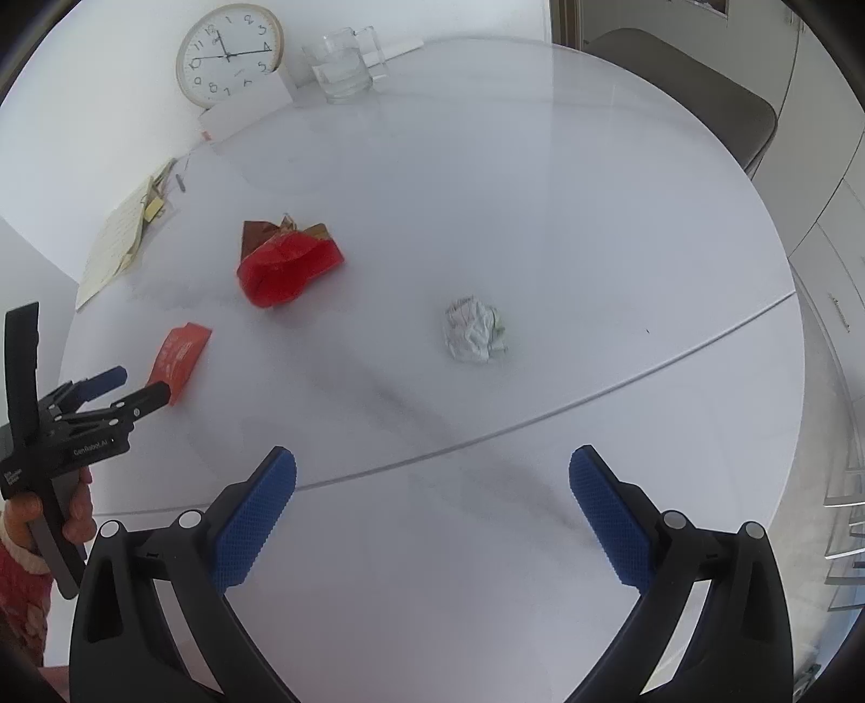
After a horizontal flip of the picture, would the red wrapper sit further to the left or right than the white paper ball? right
In the camera's view, should the gripper head left or right to get from the white paper ball to the orange sachet at [181, 352]? left
